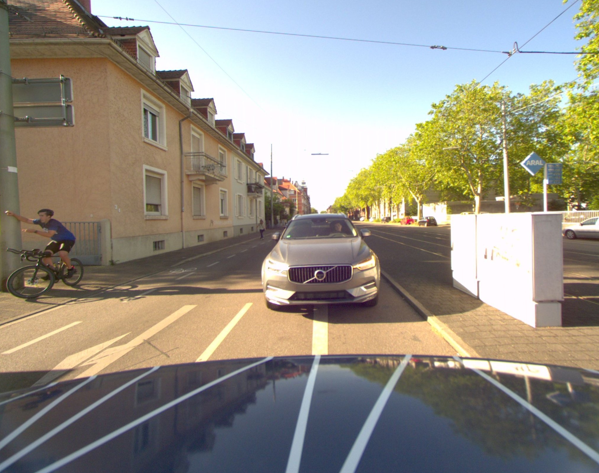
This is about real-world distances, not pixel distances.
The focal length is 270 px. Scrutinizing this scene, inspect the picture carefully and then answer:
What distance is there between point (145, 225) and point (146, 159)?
275 cm

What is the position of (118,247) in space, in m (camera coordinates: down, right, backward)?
(0.35, -6.39, -10.11)

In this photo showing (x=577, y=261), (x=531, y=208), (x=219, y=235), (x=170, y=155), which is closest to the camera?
(x=577, y=261)

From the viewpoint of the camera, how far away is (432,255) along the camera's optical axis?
997 centimetres

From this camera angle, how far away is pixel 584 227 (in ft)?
47.1

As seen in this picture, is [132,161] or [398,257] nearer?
[398,257]

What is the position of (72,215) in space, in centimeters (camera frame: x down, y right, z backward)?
(-75, -775, -983)

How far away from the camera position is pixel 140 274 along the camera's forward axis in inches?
358

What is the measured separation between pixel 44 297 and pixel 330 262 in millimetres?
6256

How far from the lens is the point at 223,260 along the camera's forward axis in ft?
38.6

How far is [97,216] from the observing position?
9.79 m

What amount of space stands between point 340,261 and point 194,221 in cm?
1357

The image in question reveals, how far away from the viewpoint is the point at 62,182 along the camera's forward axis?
32.0 ft

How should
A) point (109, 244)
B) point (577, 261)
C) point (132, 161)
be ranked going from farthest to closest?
point (132, 161) → point (109, 244) → point (577, 261)

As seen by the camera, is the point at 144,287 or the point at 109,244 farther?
the point at 109,244

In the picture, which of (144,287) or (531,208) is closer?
(144,287)

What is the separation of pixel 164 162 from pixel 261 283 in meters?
11.3

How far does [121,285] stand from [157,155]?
676cm

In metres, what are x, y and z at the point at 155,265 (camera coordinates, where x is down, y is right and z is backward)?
(1.05, -5.24, -10.43)

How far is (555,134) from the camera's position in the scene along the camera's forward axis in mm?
21937

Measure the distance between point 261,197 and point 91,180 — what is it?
20269 millimetres

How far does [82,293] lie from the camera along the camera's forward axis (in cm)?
705

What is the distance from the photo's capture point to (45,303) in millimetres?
6246
